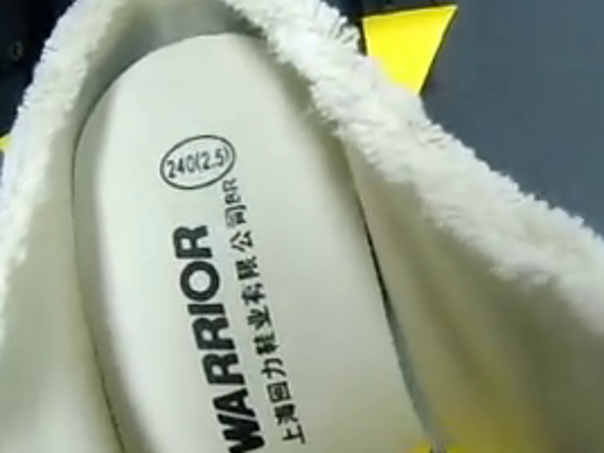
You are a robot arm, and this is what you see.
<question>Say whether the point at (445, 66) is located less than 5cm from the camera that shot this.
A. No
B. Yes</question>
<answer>A</answer>
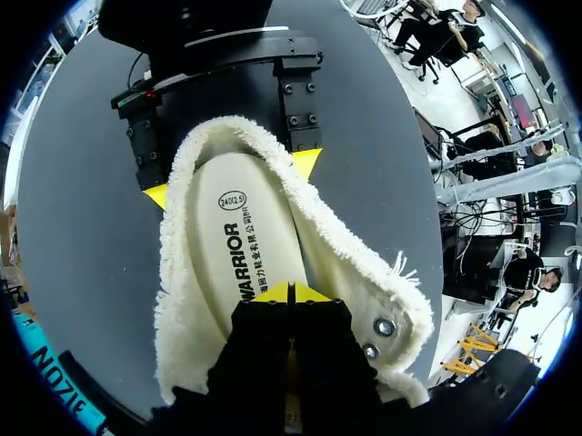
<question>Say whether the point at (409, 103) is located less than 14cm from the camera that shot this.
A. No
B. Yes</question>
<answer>A</answer>
